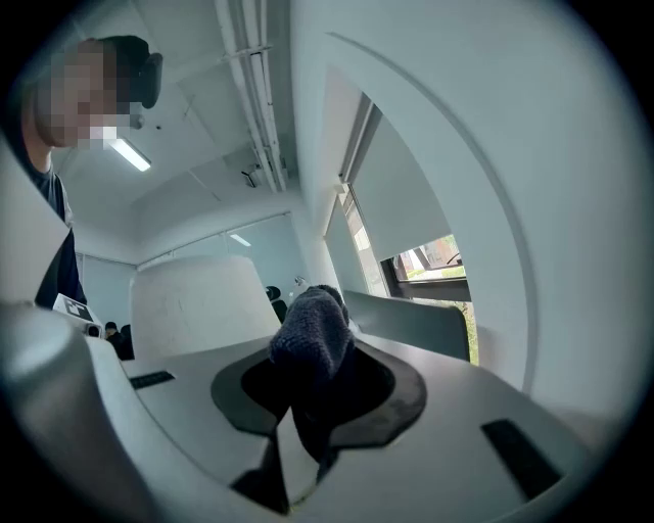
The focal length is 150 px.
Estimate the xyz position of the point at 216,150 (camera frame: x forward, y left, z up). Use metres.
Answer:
(2.271, 2.145, 2.108)

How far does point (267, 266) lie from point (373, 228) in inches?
86.94

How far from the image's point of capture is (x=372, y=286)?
1.146 meters

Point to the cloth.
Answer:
(313,343)

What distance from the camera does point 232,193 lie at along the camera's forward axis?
275.0cm

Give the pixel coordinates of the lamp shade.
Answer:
(194,300)

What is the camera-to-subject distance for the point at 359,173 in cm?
88.5

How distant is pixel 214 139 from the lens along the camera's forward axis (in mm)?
2016

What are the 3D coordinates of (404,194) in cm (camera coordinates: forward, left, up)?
(57.5, -32.5, 26.5)

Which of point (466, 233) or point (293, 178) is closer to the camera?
point (466, 233)

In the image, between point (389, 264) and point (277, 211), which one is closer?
point (389, 264)

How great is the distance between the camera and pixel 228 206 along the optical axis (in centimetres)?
271.1

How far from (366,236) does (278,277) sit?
1.973m

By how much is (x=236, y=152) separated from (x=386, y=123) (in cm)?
332.2

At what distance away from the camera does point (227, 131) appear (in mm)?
1976

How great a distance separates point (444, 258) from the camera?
2.633 ft

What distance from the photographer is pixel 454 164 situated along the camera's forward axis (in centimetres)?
18.1

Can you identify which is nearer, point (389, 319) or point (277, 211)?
point (389, 319)

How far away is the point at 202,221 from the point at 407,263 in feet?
11.689
